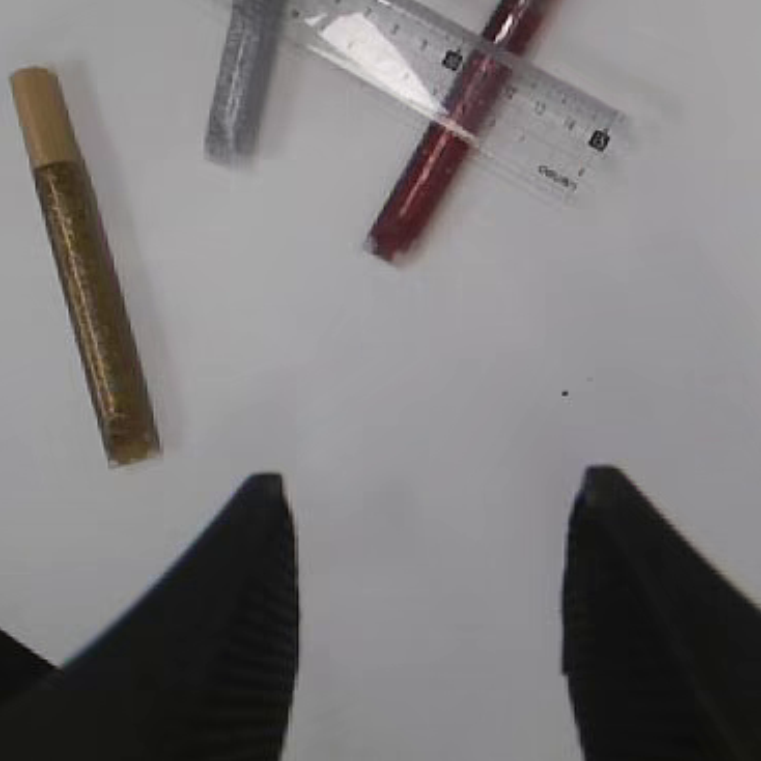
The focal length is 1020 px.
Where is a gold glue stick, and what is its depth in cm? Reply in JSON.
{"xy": [86, 268], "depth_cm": 32.1}
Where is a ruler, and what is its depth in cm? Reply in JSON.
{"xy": [546, 137], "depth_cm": 29.9}
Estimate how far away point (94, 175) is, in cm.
33.5
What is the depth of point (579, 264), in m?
0.31
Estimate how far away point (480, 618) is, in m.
0.31
